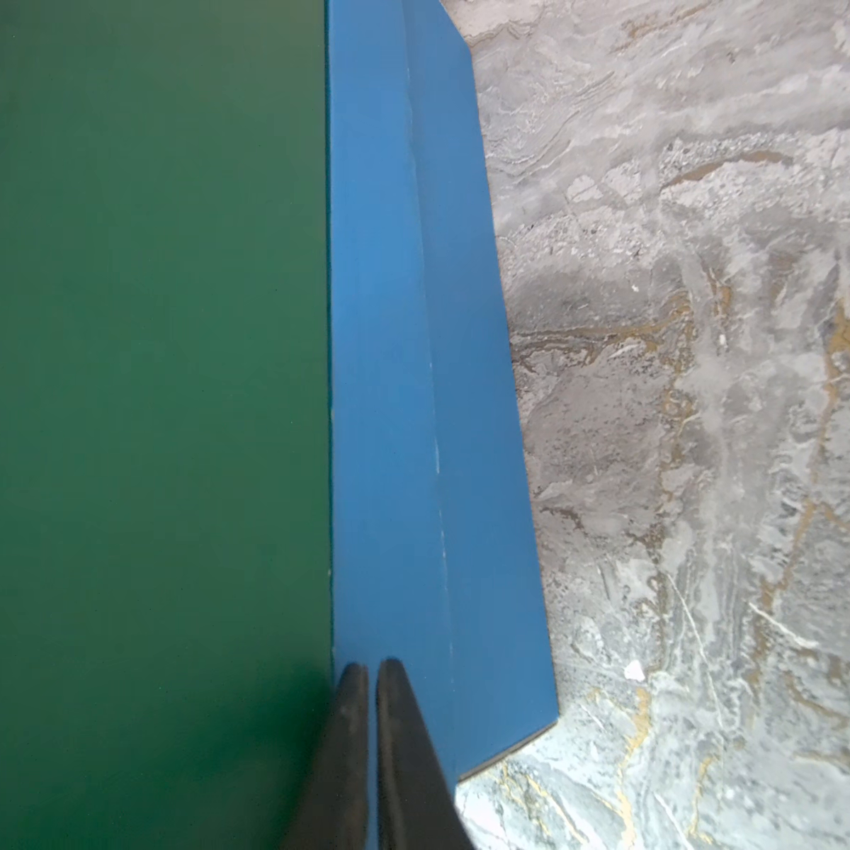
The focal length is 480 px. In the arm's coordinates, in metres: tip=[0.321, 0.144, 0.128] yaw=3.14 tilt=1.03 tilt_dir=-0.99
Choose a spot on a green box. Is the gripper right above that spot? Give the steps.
Green box: at (91, 368)
Where the gripper would land: (380, 690)
Offset right in the picture ≈ -0.003 m
Offset up in the picture ≈ 0.045 m
Picture right, in the arm's axes = (cos(yaw), sin(yaw)) = (cos(3.14), sin(3.14)) = (-1.000, 0.002)
Picture up, in the arm's axes = (-sin(yaw), cos(yaw)) = (-0.002, -1.000)
Move = offset right × picture right + offset up × picture up = -0.003 × (-1.000, 0.002) + 0.045 × (-0.002, -1.000) = (0.003, -0.045) m
Goal = tip + move = (0.321, 0.144) + (0.003, -0.045) = (0.324, 0.099) m
Distance to move = √(0.003² + (-0.045)²) = 0.045 m
Lined up (within 0.02 m)? 0.045 ≥ 0.02, so no
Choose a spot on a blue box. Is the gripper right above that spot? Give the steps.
Blue box: at (408, 368)
Where the gripper would land: (380, 690)
Offset right in the picture ≈ -0.010 m, ignoring height (the point only appears right of the landing spot because of the viewpoint)
Offset up in the picture ≈ 0.077 m
Picture right, in the arm's axes = (cos(yaw), sin(yaw)) = (cos(3.14), sin(3.14)) = (-1.000, 0.002)
Picture up, in the arm's axes = (-sin(yaw), cos(yaw)) = (-0.002, -1.000)
Move = offset right × picture right + offset up × picture up = -0.010 × (-1.000, 0.002) + 0.077 × (-0.002, -1.000) = (0.010, -0.077) m
Goal = tip + move = (0.321, 0.144) + (0.010, -0.077) = (0.331, 0.067) m
Distance to move = √(0.010² + (-0.077)²) = 0.078 m
Lined up (within 0.02 m)? 0.078 ≥ 0.02, so no
